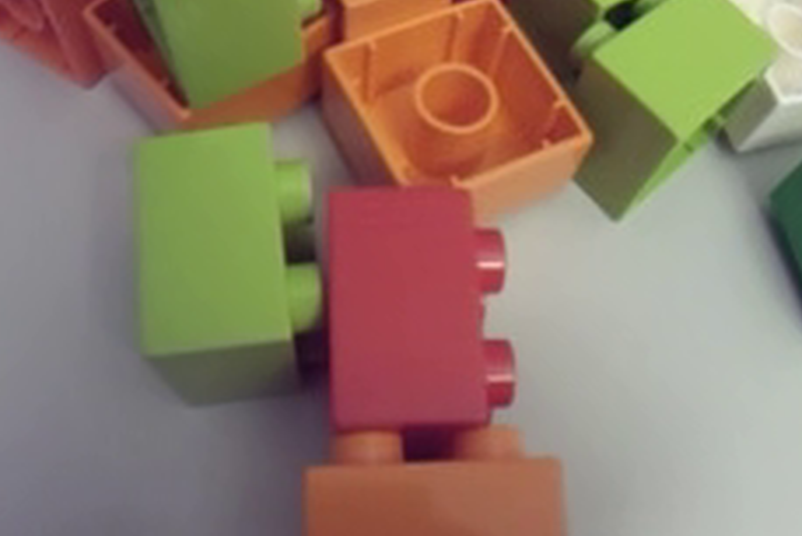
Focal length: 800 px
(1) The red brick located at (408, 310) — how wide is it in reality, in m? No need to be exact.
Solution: 0.02 m
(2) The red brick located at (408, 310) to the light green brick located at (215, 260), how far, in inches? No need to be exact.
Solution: 1 in
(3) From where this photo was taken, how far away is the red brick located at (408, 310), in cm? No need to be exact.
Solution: 10 cm
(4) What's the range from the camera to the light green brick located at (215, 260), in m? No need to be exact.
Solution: 0.10 m
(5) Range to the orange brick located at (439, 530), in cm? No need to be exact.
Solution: 9 cm
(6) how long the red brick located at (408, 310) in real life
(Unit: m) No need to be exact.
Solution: 0.03 m
